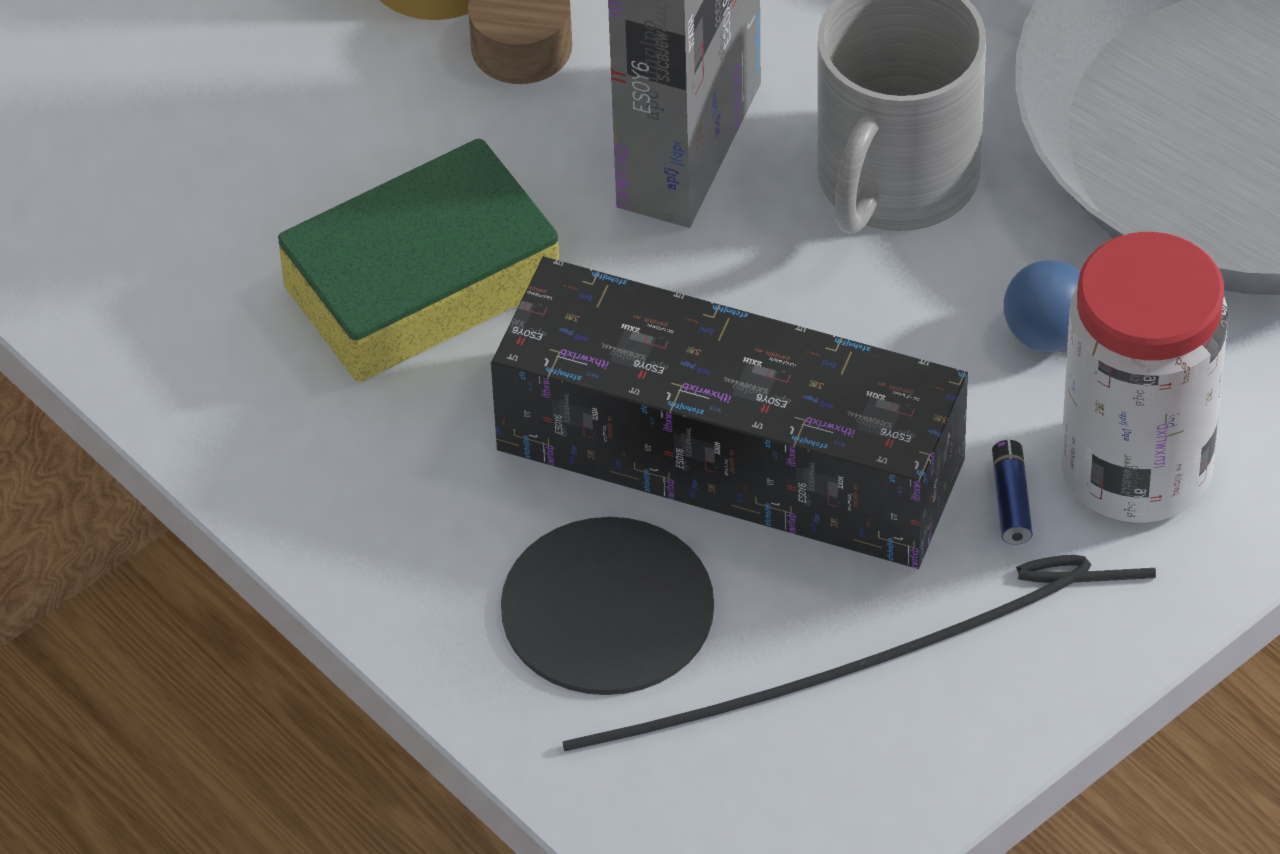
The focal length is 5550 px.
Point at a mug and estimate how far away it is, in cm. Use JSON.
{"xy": [899, 110], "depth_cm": 257.3}
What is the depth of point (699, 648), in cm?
249.4
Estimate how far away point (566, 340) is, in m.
2.520
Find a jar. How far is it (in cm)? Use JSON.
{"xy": [1143, 377], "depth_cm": 244.2}
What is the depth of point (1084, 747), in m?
2.459
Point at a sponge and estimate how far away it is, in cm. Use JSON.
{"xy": [416, 259], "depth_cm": 258.9}
